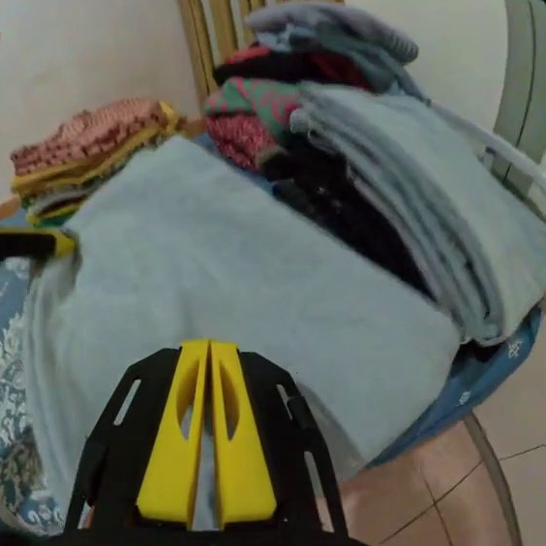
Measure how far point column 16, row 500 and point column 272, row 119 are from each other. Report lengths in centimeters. Around 93.9 cm.
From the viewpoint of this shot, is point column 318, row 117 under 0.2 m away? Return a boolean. False
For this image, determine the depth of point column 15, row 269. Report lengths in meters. Around 0.629 m.
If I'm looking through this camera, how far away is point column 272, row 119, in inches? The depth is 24.2 in.
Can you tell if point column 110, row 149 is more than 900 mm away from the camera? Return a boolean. False
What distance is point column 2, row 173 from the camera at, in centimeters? The depth is 193.1 cm.
